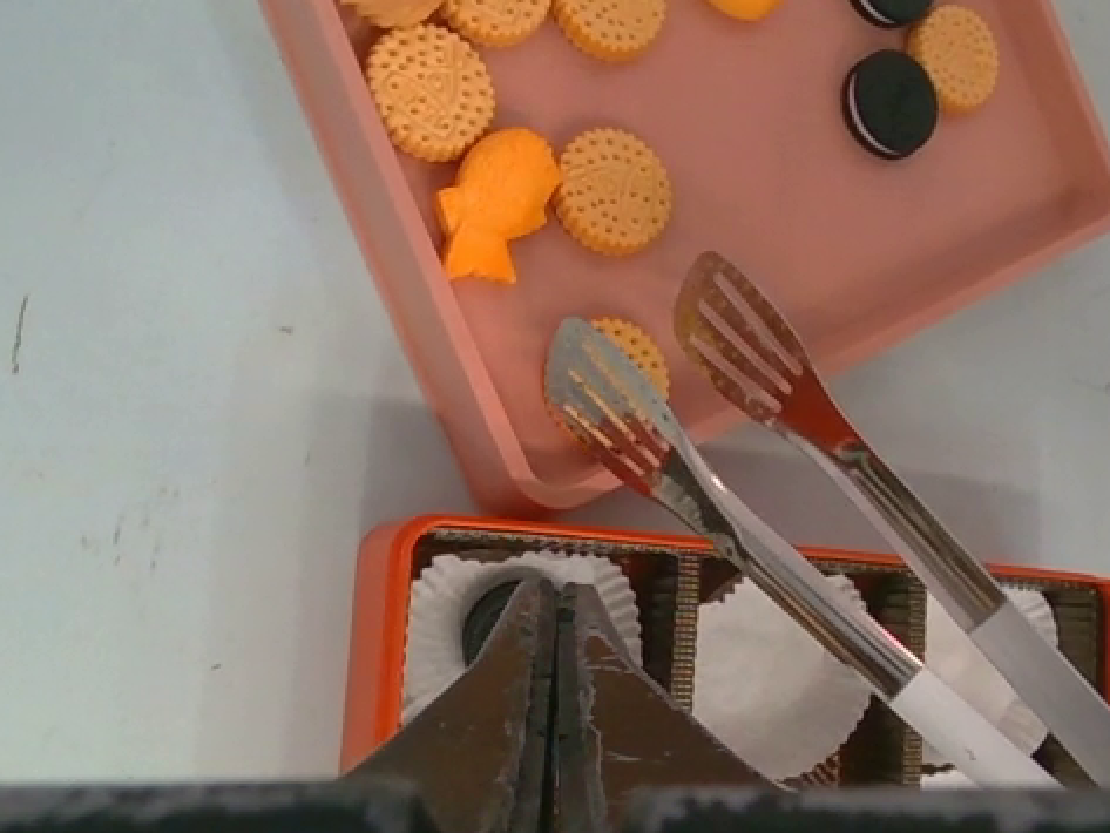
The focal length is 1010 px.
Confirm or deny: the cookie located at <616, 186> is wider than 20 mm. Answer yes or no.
Yes.

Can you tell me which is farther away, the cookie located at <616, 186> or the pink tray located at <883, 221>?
pink tray

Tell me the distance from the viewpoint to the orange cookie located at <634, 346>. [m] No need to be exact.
0.38

